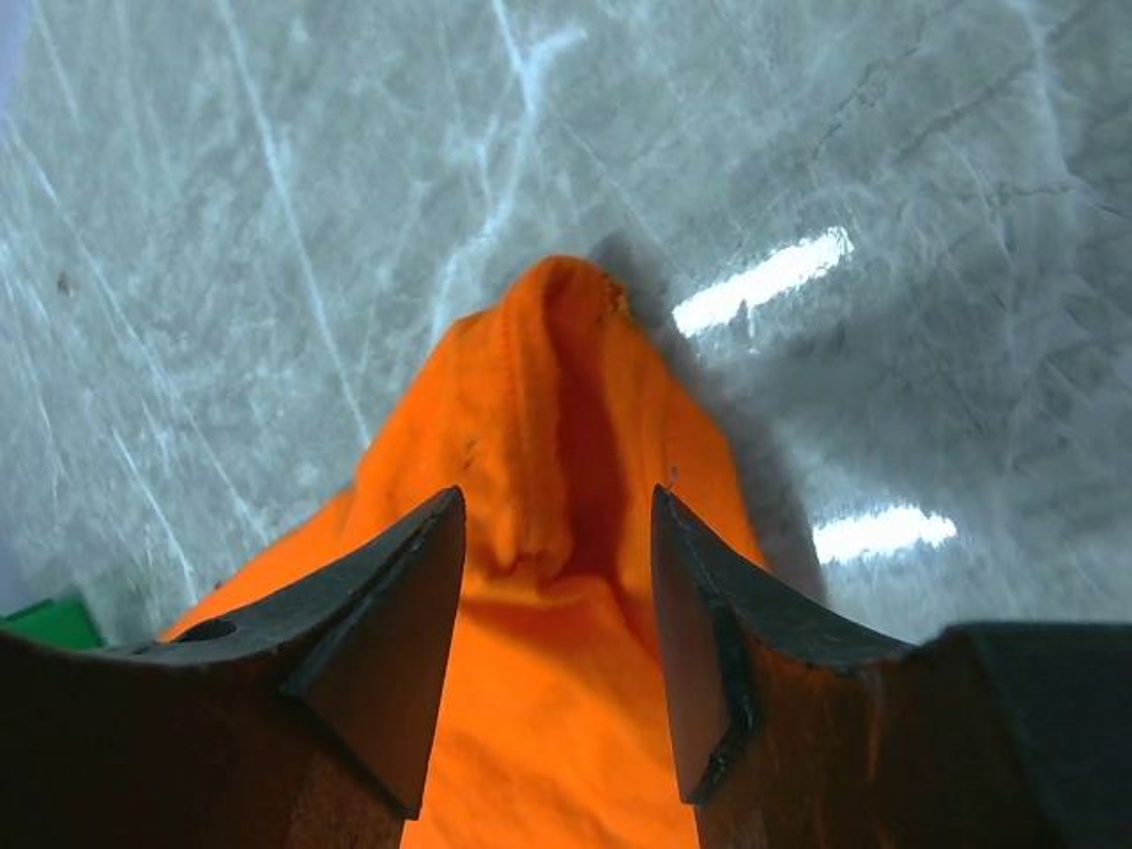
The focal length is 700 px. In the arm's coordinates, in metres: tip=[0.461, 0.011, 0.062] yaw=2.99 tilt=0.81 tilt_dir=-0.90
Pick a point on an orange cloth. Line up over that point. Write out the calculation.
Orange cloth: at (543, 407)
Spot straight below the gripper: (632, 463)
Offset right in the image ≈ -0.018 m
Offset up in the image ≈ 0.013 m
Image right, in the arm's axes = (cos(yaw), sin(yaw)) = (cos(2.99), sin(2.99)) = (-0.989, 0.151)
Image up, in the arm's axes = (-sin(yaw), cos(yaw)) = (-0.151, -0.989)
Move = offset right × image right + offset up × image up = -0.018 × (-0.989, 0.151) + 0.013 × (-0.151, -0.989) = (0.016, -0.016) m
New position = tip + move = (0.461, 0.011) + (0.016, -0.016) = (0.477, -0.005) m
Distance to move = √(0.016² + (-0.016)²) = 0.023 m
Lined up before moving (within 0.02 m)? 0.023 ≥ 0.02, so no
